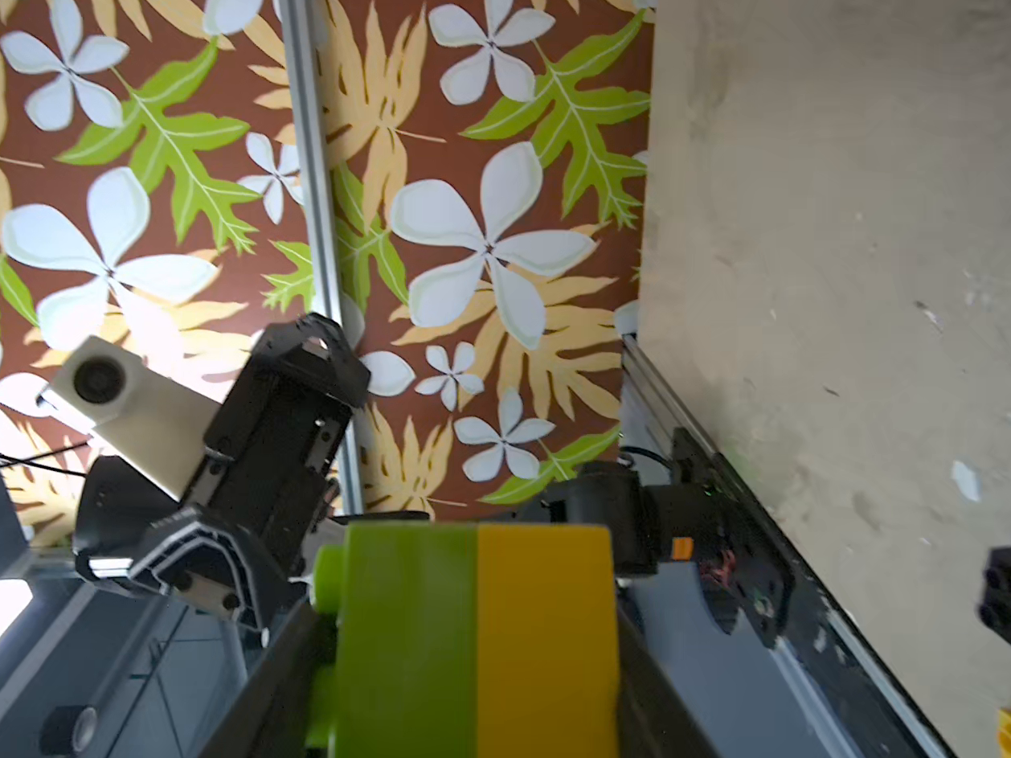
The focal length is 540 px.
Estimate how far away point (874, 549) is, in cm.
31.1
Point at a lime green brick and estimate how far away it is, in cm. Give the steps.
Position in the image: (392, 709)
Edges: (335, 660), (474, 661)
Size in the image = sqrt((474 - 335)^2 + (661 - 660)^2) = 139 px
Physical size: about 1.9 cm
Depth = focal length * physical size / size in the image = 540 * 1.9 / 139 = 7.4 cm
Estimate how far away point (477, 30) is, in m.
0.639
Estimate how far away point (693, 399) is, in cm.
54.9
